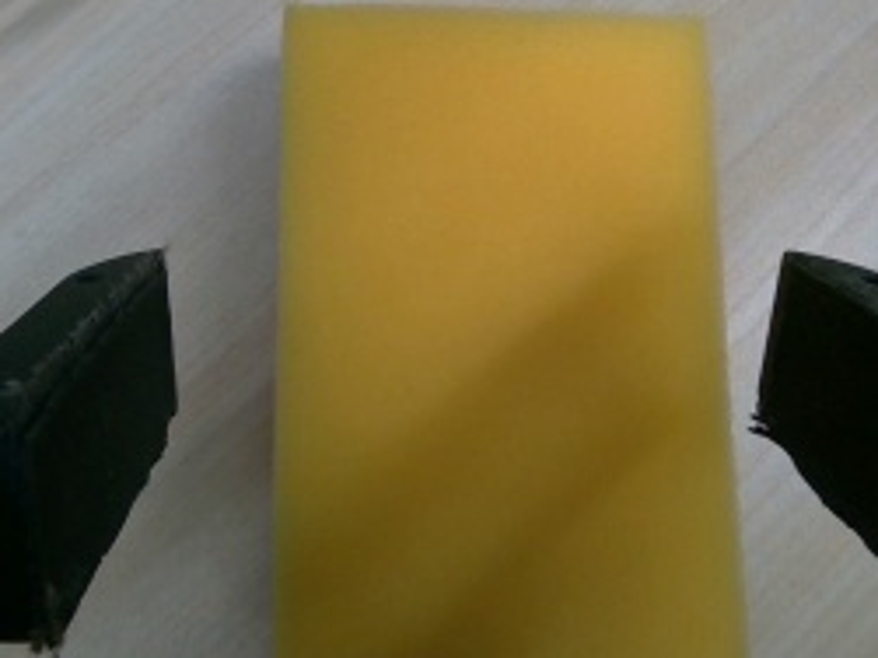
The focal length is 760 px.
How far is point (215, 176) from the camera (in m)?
0.15
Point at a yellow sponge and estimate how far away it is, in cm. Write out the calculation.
Position in the image: (508, 512)
Opposite edges: (281, 334), (718, 334)
Apparent size = 718 − 281 = 437 px
Physical size ≈ 6.5 cm
Depth = focal length × physical size ÷ apparent size = 760 × 6.5 ÷ 437 = 11.3 cm
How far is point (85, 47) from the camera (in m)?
0.15
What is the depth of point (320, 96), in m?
0.11
